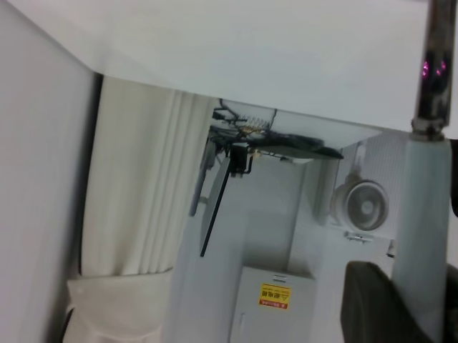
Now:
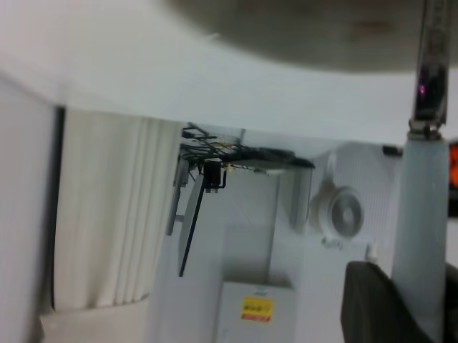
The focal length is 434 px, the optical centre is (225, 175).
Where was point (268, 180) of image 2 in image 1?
[294, 169]
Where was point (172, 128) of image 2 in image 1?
[205, 104]
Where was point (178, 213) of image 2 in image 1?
[202, 195]
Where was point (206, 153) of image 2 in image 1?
[234, 137]
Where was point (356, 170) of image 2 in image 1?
[385, 164]
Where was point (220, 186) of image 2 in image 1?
[245, 171]
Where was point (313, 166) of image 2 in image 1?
[341, 157]
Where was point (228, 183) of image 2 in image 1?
[253, 169]
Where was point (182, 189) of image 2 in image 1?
[207, 171]
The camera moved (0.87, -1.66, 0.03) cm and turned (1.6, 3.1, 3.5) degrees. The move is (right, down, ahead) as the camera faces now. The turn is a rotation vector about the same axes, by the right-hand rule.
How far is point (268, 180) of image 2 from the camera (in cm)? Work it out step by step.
In image 1: (294, 169)
Lens distortion: small
With the camera's turn undone = (294, 169) rotated by (-1.6, -3.1, -3.5) degrees = (270, 178)
Disparity in x = 270 - 268 = 2 px, too small to triangulate
Depth by eye ≈ 252.7 cm
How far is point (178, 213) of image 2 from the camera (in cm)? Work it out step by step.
In image 1: (202, 195)
Lens distortion: small
With the camera's turn undone = (202, 195) rotated by (-1.6, -3.1, -3.5) degrees = (180, 209)
Disparity in y = 209 - 213 = -4 px, too small to triangulate
Depth by eye ≈ 194.0 cm
